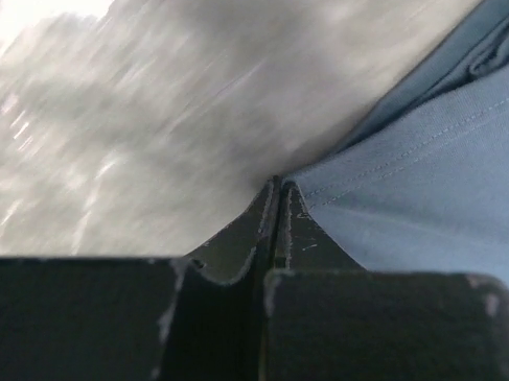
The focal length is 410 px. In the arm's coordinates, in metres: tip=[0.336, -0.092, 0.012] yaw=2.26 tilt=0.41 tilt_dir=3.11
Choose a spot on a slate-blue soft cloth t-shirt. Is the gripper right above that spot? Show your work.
Slate-blue soft cloth t-shirt: at (489, 201)
Where the gripper would land: (281, 184)
Error right in the image ≈ 0.088 m
Error up in the image ≈ -0.018 m
Image right, in the arm's axes = (cos(yaw), sin(yaw)) = (cos(2.26), sin(2.26)) = (-0.636, 0.772)
Image up, in the arm's axes = (-sin(yaw), cos(yaw)) = (-0.772, -0.636)
Move = error right × image right + error up × image up = 0.088 × (-0.636, 0.772) + (-0.018) × (-0.772, -0.636) = (-0.042, 0.079) m
Target = tip + move = (0.336, -0.092) + (-0.042, 0.079) = (0.294, -0.013) m
Length of the move = √((-0.042)² + 0.079²) = 0.089 m
Lined up (within 0.02 m)? 0.089 ≥ 0.02, so no
